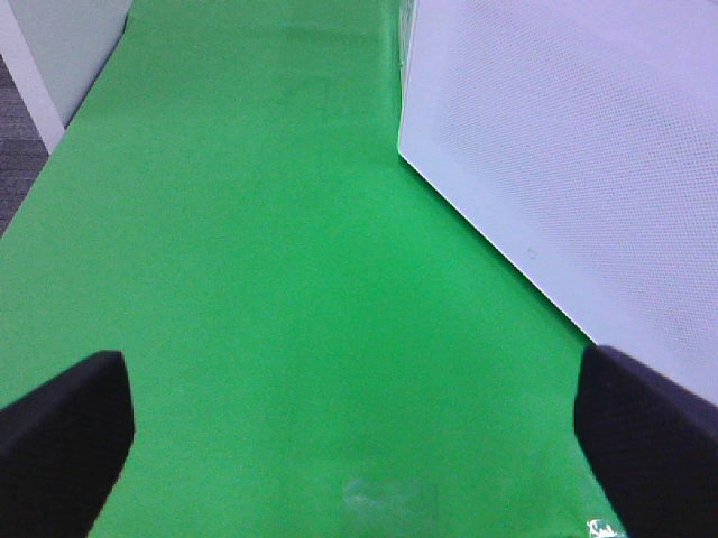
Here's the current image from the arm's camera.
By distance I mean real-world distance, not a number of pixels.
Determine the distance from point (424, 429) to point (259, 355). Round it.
Best guess: 13 cm.

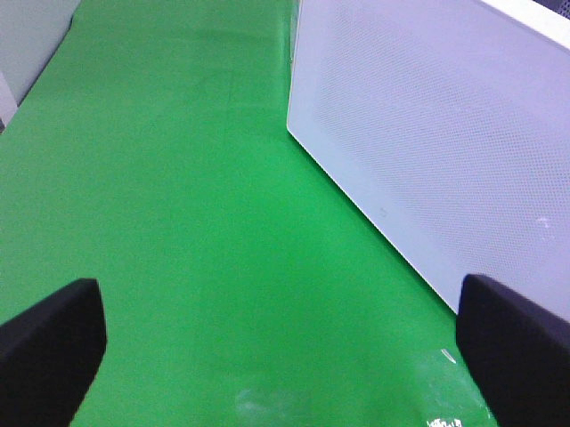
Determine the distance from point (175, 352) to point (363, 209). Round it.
Best guess: 23 cm.

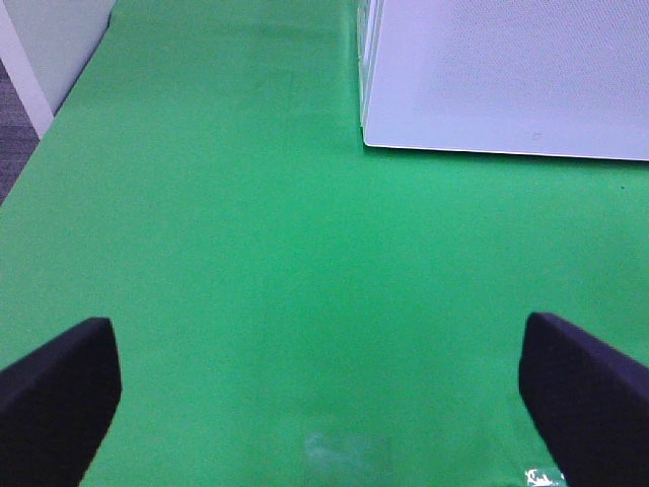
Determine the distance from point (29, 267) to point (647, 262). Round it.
Best guess: 55 cm.

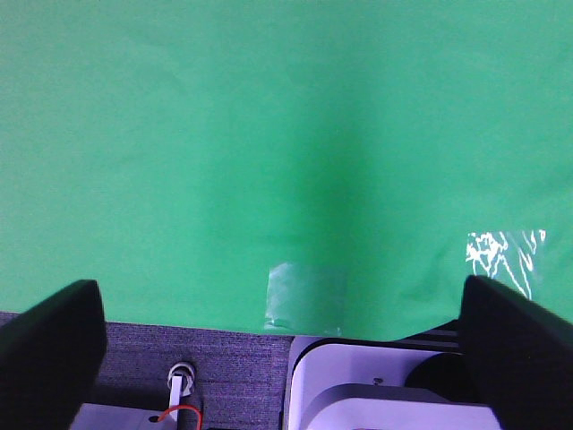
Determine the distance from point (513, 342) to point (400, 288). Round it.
Best guess: 24 cm.

